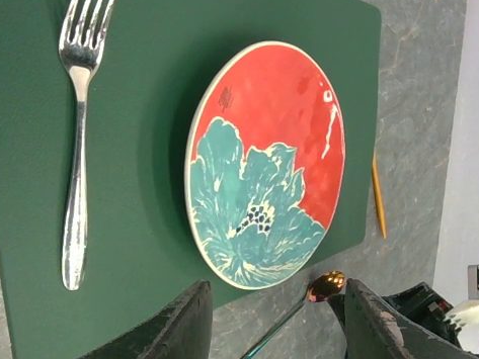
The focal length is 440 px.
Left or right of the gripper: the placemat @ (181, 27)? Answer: Left
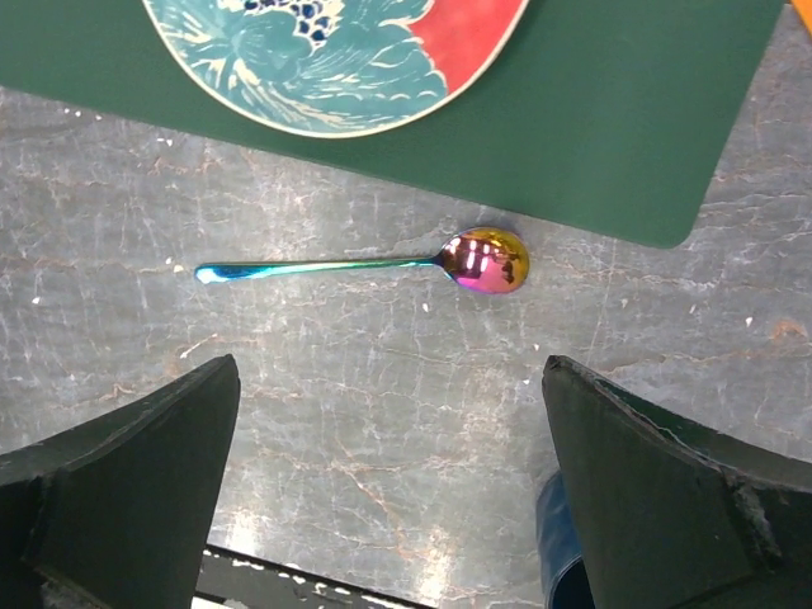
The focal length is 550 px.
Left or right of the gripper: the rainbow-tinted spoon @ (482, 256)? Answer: Right
